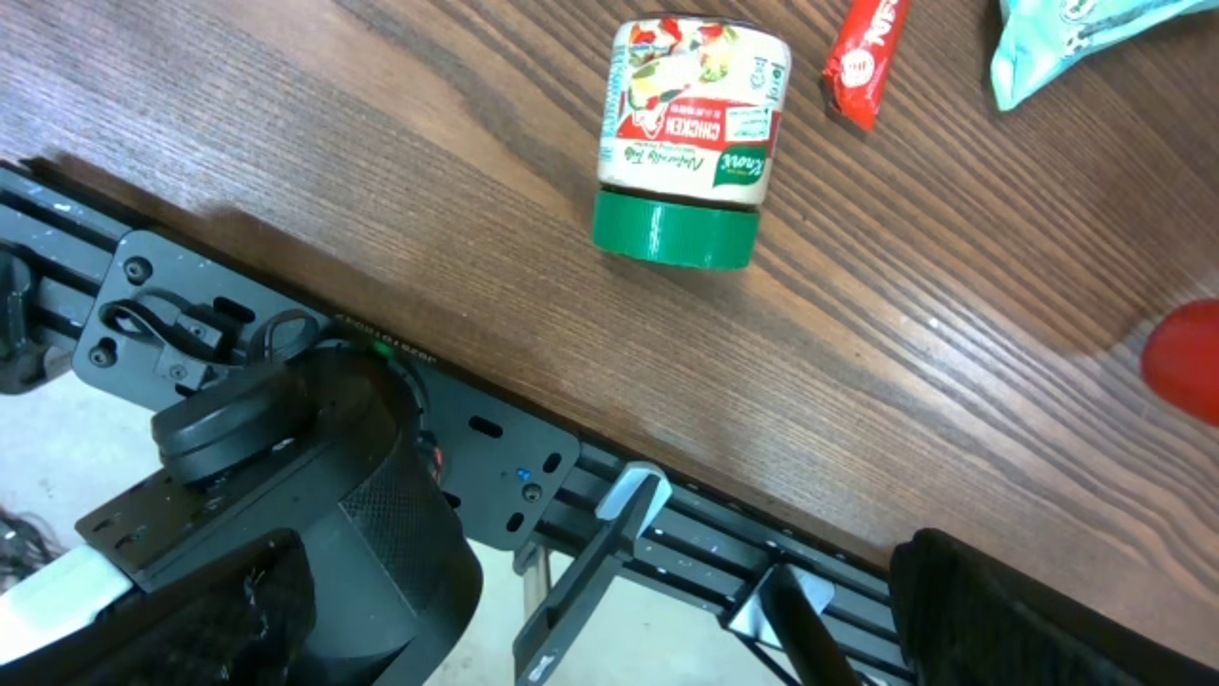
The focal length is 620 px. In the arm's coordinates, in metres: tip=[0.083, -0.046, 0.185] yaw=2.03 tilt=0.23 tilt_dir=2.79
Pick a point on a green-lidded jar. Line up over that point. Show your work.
Green-lidded jar: at (699, 67)
Going straight down, the gripper lands at: (537, 288)
Offset right in the image: about 0.053 m
Offset up in the image: about 0.089 m
Image right, in the arm's axes = (cos(yaw), sin(yaw)) = (cos(2.03), sin(2.03)) = (-0.443, 0.896)
Image up, in the arm's axes = (-sin(yaw), cos(yaw)) = (-0.896, -0.443)
Move = offset right * image right + offset up * image up = 0.053 * (-0.443, 0.896) + 0.089 * (-0.896, -0.443) = (-0.103, 0.008) m
Goal = tip + move = (0.083, -0.046) + (-0.103, 0.008) = (-0.020, -0.038) m
Distance to move = sqrt((-0.103)^2 + 0.008^2) = 0.103 m
Already lined up (within 0.02 m)? 0.103 >= 0.02, so no
